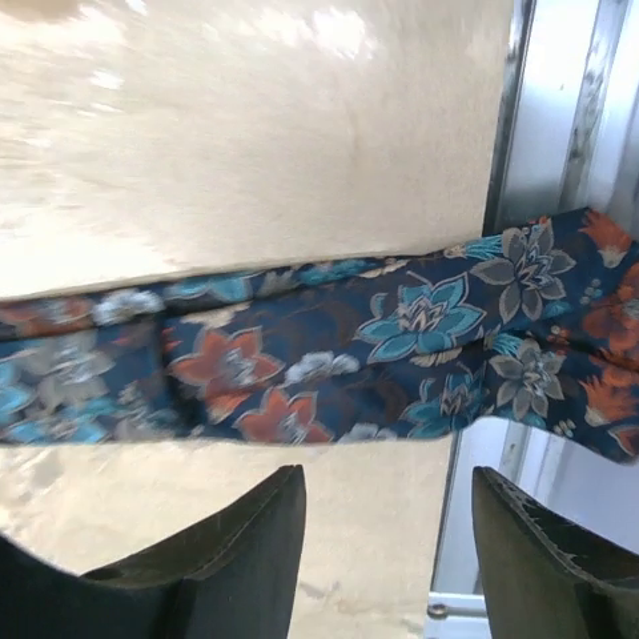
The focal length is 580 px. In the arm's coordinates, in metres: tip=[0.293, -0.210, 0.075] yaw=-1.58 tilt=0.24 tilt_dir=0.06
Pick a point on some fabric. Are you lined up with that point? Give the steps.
Fabric: pixel (509, 326)
Where the gripper would land: (390, 344)
Offset right in the image: about 0.041 m
Offset up in the image: about 0.005 m
Image right, in the arm's axes = (cos(yaw), sin(yaw)) = (cos(-1.58), sin(-1.58)) = (-0.009, -1.000)
Image up, in the arm's axes = (-sin(yaw), cos(yaw)) = (1.000, -0.009)
Move = offset right * image right + offset up * image up = 0.041 * (-0.009, -1.000) + 0.005 * (1.000, -0.009) = (0.005, -0.041) m
New position = tip + move = (0.293, -0.210) + (0.005, -0.041) = (0.298, -0.251) m
Length of the move = sqrt(0.005^2 + (-0.041)^2) = 0.041 m
Lined up (within 0.02 m)? 0.041 >= 0.02, so no
